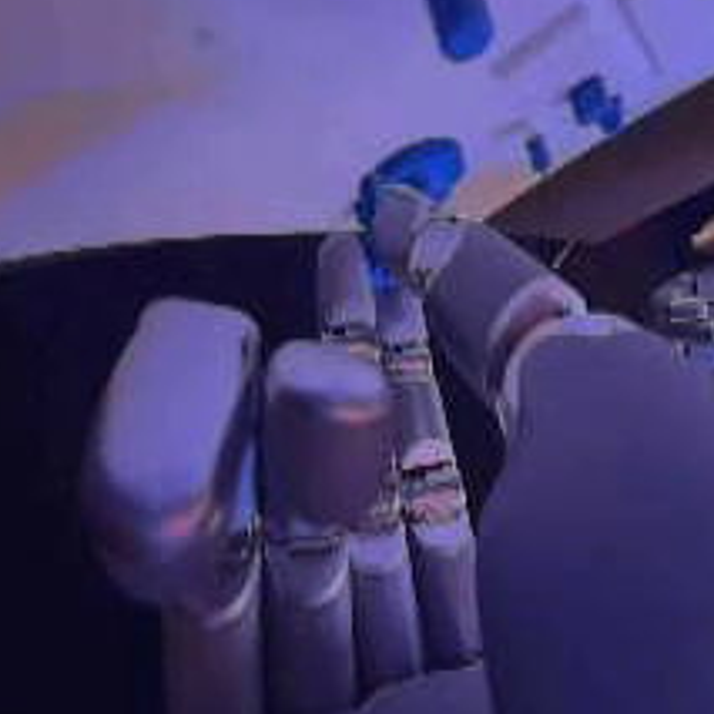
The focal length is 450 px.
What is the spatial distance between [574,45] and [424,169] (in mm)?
99

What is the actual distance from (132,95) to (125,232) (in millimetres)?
88

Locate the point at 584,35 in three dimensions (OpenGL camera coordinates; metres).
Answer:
(0.102, 0.130, -0.181)

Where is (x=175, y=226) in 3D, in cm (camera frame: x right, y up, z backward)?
(-9.9, 5.6, -23.9)

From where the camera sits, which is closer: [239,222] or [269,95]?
[269,95]

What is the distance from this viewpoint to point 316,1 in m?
0.138

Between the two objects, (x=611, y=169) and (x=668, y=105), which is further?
(x=611, y=169)

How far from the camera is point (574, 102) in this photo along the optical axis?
0.705ft

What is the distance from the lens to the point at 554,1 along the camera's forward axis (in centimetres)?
15.9

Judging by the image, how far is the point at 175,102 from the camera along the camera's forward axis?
157 millimetres

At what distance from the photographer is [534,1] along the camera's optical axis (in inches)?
6.22

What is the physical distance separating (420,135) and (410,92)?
1.60 inches

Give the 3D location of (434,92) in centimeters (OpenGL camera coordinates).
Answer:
(3.2, 10.3, -20.4)

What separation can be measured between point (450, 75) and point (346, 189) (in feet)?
0.303

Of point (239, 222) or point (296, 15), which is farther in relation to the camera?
point (239, 222)

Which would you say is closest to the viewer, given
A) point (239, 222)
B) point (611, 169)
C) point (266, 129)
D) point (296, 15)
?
point (296, 15)

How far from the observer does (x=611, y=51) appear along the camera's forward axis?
19.6 cm

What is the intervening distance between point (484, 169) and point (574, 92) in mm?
92

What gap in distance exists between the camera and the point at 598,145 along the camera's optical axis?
0.322 m

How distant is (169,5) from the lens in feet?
0.392

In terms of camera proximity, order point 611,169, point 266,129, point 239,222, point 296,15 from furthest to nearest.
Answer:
point 611,169, point 239,222, point 266,129, point 296,15

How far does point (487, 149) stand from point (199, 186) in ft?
0.578

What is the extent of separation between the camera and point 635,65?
0.684ft
